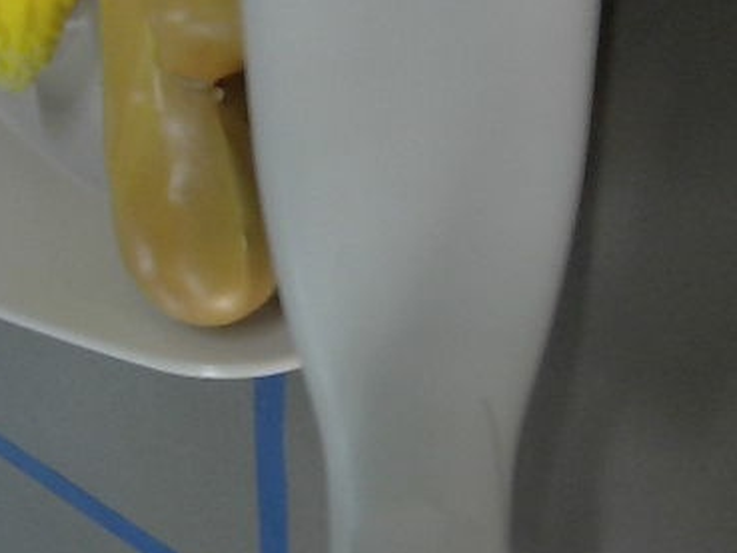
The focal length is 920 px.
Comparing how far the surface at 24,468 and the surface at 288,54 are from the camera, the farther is the surface at 24,468.
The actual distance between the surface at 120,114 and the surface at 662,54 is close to 96 millimetres.
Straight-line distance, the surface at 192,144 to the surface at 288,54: 55 millimetres.
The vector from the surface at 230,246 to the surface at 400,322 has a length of 62 millimetres.
